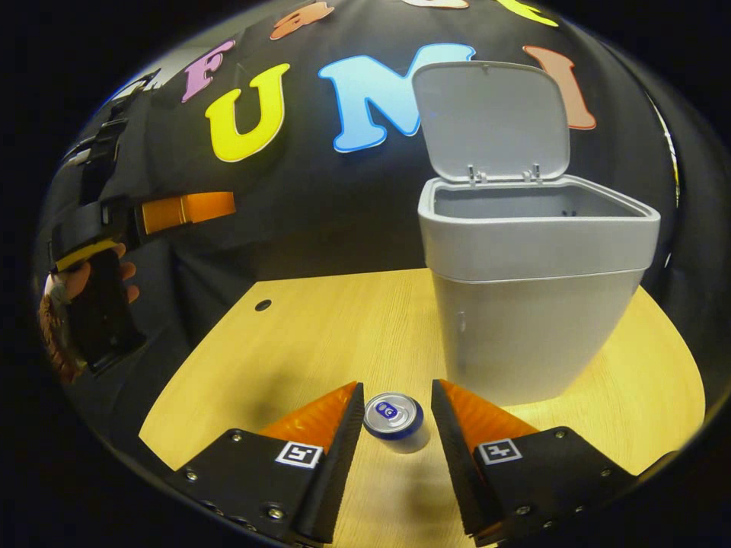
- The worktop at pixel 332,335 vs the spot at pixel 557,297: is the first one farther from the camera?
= Yes
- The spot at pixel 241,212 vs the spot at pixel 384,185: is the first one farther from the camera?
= Yes
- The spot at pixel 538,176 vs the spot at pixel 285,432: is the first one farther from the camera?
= Yes
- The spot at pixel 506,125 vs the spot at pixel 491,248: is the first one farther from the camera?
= Yes
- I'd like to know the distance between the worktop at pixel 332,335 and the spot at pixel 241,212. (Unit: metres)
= 0.474
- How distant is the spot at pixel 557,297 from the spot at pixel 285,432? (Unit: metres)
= 0.202
